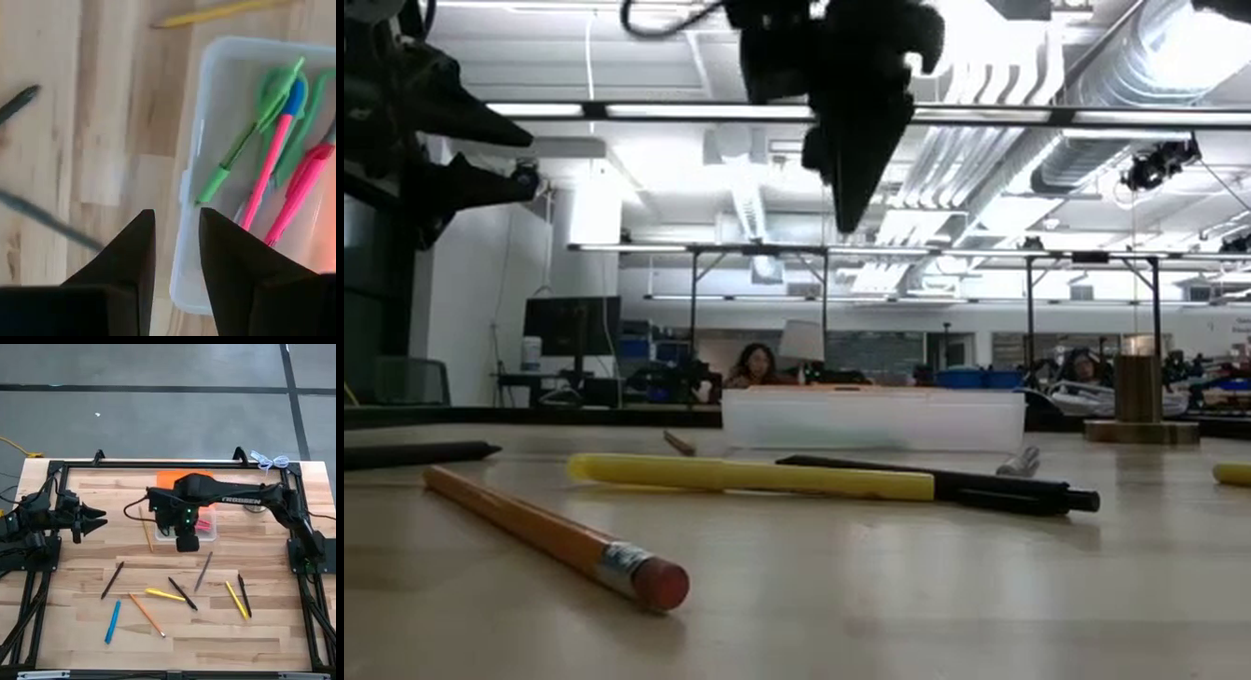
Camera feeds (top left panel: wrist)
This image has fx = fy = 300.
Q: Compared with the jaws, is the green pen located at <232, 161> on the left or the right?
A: right
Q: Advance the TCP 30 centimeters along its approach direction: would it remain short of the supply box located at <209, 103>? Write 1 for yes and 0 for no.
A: 0
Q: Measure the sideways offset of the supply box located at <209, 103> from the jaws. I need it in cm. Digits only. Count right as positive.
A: +4.0
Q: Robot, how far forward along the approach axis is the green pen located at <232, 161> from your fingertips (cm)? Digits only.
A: 13.3
